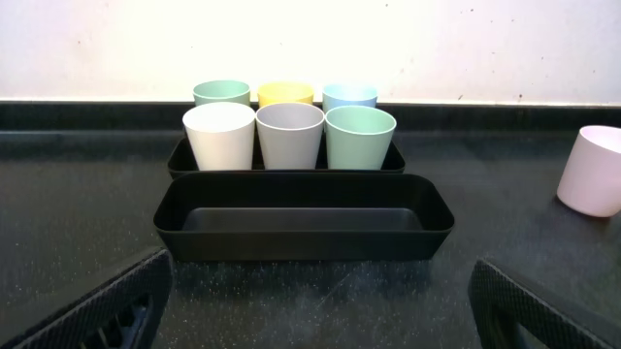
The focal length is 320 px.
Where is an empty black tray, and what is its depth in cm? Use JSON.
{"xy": [303, 222], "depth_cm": 34.0}
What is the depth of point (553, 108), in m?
0.561
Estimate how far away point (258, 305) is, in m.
0.254
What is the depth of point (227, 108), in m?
0.383
